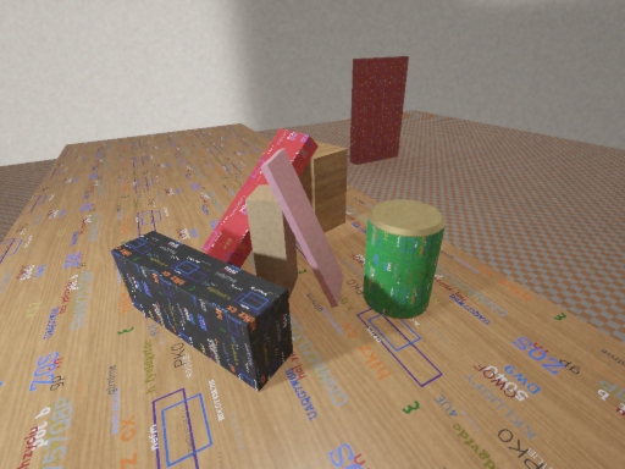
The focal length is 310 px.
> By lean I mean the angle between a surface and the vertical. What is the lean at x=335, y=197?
Approximately 0 deg
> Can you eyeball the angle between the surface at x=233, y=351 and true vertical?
Approximately 0 deg
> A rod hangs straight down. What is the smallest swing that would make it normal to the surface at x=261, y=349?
Approximately 90 deg
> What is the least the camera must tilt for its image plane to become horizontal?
Approximately 60 deg
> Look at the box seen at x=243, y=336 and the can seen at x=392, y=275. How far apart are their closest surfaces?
Approximately 9.9 centimetres
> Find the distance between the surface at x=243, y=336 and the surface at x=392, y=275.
Approximately 15.2 centimetres
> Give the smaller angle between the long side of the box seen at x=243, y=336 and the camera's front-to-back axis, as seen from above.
Approximately 55 deg
